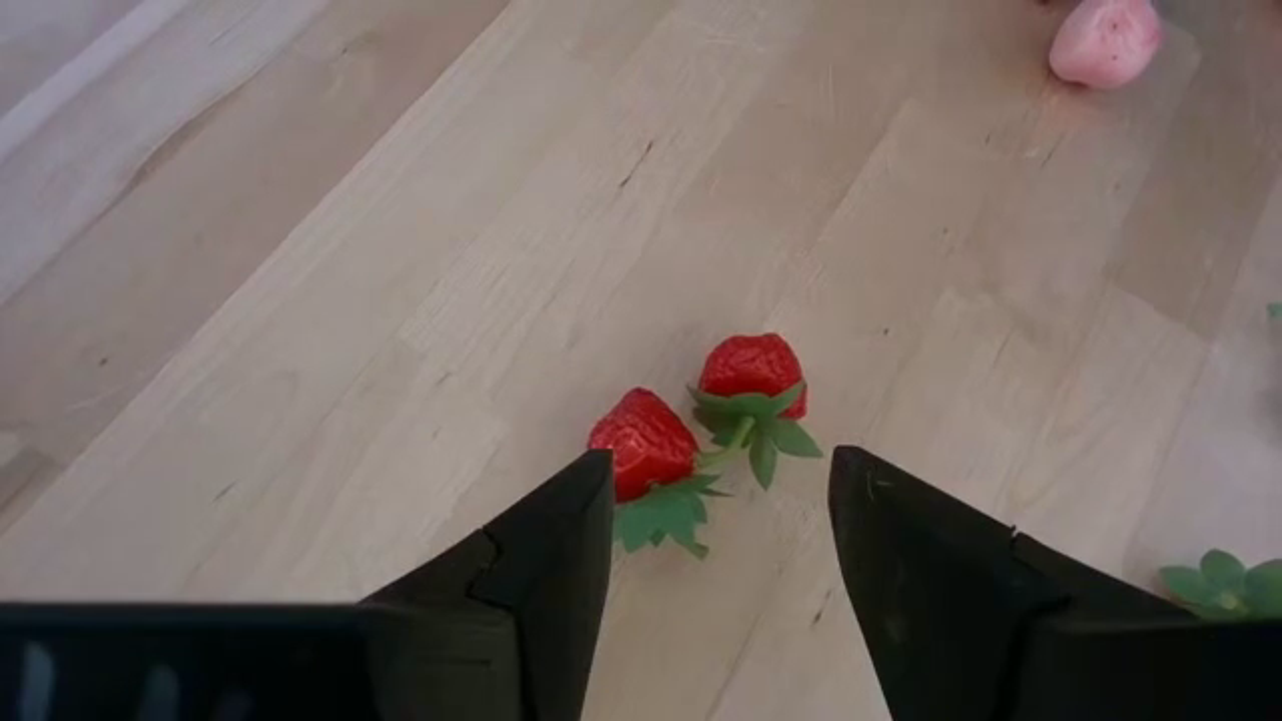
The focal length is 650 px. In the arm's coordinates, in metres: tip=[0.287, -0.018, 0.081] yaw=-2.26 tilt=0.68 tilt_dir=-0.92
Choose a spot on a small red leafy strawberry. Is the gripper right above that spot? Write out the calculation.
Small red leafy strawberry: pixel (750, 393)
Spot straight below the gripper: (644, 514)
Gap right in the image: about 0.029 m
Gap up in the image: about 0.033 m
Image right, in the arm's axes = (cos(yaw), sin(yaw)) = (cos(-2.26), sin(-2.26)) = (-0.636, -0.772)
Image up, in the arm's axes = (-sin(yaw), cos(yaw)) = (0.772, -0.636)
Move = gap right * image right + gap up * image up = 0.029 * (-0.636, -0.772) + 0.033 * (0.772, -0.636) = (0.007, -0.043) m
New position = tip + move = (0.287, -0.018) + (0.007, -0.043) = (0.294, -0.061) m
Distance to move = sqrt(0.007^2 + (-0.043)^2) = 0.044 m
Lined up (within 0.02 m)? 0.044 >= 0.02, so no
